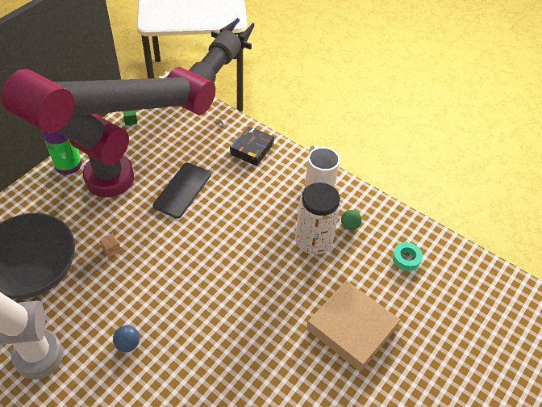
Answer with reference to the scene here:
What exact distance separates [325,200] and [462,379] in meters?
0.398

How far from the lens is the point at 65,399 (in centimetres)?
102.3

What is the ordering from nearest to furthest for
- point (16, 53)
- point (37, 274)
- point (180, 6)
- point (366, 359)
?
point (366, 359) → point (37, 274) → point (16, 53) → point (180, 6)

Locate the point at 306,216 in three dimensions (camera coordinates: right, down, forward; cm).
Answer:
(6.7, 2.3, 113.8)

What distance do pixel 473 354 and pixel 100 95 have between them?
0.831 m

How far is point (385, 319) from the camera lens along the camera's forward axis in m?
1.110

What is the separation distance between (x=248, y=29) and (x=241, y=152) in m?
0.348

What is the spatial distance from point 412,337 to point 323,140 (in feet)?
5.295

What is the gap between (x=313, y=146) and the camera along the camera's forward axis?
1.296m

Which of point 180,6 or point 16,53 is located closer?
point 16,53

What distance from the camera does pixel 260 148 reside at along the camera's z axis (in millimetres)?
1370

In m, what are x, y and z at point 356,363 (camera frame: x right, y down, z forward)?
(0.150, 0.282, 1.070)

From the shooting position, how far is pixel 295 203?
4.300 feet

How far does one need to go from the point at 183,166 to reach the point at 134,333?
1.410 feet

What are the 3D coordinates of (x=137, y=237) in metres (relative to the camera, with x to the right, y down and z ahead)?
(-0.276, 0.071, 1.237)

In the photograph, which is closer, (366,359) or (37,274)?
(366,359)

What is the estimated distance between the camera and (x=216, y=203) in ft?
4.271

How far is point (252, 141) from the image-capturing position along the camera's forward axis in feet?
4.535

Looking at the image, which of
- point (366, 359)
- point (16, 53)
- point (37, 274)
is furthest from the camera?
point (16, 53)

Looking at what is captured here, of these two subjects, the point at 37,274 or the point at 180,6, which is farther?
the point at 180,6

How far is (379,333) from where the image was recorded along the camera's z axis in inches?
42.99

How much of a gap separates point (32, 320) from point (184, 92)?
593mm

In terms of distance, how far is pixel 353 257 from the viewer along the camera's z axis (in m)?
1.230
